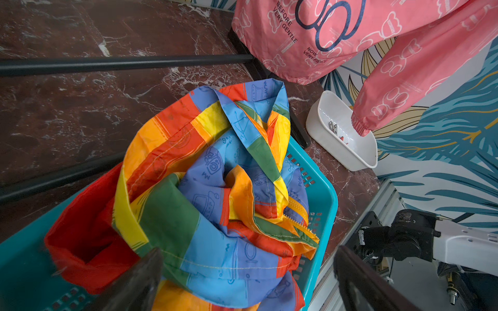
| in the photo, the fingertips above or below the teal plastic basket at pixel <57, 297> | above |
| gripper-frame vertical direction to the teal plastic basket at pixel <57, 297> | down |
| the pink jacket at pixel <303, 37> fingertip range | 13.2 in |
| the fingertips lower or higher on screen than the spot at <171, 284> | higher |
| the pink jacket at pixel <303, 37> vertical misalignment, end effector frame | 4.8 in up |
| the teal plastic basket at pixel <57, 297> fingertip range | 8.5 in |
